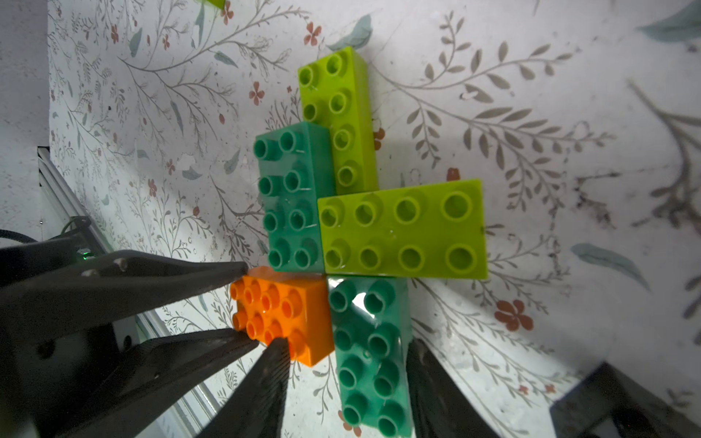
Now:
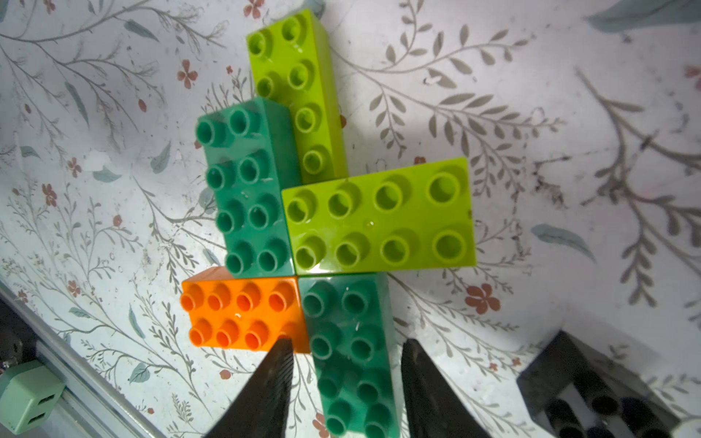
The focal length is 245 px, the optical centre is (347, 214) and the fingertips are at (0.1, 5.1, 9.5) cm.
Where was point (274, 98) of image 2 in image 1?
[317, 121]
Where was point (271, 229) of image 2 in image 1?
[306, 231]
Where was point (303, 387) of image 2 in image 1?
[332, 377]
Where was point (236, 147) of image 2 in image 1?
[284, 161]
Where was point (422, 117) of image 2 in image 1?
[458, 130]
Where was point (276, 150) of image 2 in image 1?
[315, 165]
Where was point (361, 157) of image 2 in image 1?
[396, 166]
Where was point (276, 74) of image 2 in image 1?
[320, 101]
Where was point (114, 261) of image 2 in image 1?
[190, 244]
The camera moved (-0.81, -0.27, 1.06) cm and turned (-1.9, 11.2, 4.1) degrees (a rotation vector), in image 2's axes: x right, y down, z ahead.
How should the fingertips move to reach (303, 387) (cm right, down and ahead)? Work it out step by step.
In image 1: (332, 377)
Lens distortion: small
Without the rotation = (332, 377) rotated by (1.9, -11.2, -4.1) degrees = (295, 372)
Parallax in y = 372 - 387 = -15 px
Pixels from centre = 372 - 214 = 158 px
Depth = (focal length × move down - pixels from centre × move ahead) / parallax = (245 × (-0.27) - 158 × 1.06) / (-15) = (-66.15 - 167.48) / (-15) = -233.63 / (-15) = 15.6 cm
Right of the camera ≈ -2.8 cm
Down from the camera ≈ 10.3 cm
From the fingertips = (right, down, depth) - fingertips = (-2.8, 10.3, 15.6) - (0.1, 5.1, 9.5) = (-2.9, 5.2, 6.1) cm
Between the fingers? no
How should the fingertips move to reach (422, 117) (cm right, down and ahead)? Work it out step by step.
In image 1: (458, 130)
Lens distortion: small
Without the rotation = (458, 130) rotated by (1.9, -11.2, -4.1) degrees = (399, 121)
Parallax in x = 399 - 422 = -23 px
Pixels from centre = 399 - 347 = 52 px
Depth = (focal length × move right - pixels from centre × move ahead) / parallax = (245 × (-0.81) - 52 × 1.06) / (-23) = (-198.45 - 55.12) / (-23) = -253.57 / (-23) = 11.0 cm
Right of the camera ≈ 3.4 cm
Down from the camera ≈ -4.1 cm
From the fingertips = (right, down, depth) - fingertips = (3.4, -4.1, 11.0) - (0.1, 5.1, 9.5) = (3.3, -9.2, 1.5) cm
Between the fingers? no
